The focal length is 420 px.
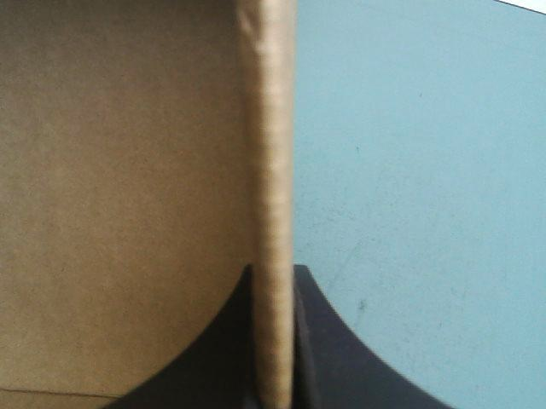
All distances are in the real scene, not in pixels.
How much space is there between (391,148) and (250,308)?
0.345 metres

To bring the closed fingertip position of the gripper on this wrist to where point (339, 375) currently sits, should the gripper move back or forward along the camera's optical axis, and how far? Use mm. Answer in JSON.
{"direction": "back", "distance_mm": 54}

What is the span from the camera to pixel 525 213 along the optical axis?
398 mm

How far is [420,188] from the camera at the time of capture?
0.400m

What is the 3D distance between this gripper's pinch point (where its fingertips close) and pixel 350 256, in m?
0.269

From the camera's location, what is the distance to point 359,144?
410 mm

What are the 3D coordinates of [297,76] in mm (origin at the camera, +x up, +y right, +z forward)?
(110, 26, 428)

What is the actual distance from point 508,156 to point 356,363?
0.406 meters

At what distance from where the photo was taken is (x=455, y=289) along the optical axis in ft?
1.234

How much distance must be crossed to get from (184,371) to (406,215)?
352 millimetres

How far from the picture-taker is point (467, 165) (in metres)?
0.408

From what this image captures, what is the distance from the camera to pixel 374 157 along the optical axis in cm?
40.7

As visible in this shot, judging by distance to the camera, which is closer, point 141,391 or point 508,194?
point 141,391

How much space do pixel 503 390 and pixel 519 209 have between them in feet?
0.526

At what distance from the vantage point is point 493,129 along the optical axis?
420 mm

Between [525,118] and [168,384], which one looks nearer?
[168,384]

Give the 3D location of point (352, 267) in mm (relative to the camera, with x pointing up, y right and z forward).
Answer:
(-74, 72, 378)

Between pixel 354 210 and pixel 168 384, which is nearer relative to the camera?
pixel 168 384

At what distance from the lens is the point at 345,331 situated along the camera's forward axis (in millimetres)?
84

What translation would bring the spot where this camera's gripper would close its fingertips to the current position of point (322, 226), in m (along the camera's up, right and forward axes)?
(-0.006, 0.046, 0.264)

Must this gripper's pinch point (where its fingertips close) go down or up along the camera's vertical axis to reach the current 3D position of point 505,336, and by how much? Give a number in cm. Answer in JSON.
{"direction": "down", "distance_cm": 9.9}

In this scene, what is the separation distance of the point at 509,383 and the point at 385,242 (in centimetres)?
15.2

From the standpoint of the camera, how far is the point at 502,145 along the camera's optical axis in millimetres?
416

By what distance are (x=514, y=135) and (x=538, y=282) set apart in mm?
142

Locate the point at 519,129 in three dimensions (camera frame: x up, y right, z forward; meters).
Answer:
(0.054, 0.246, 0.421)
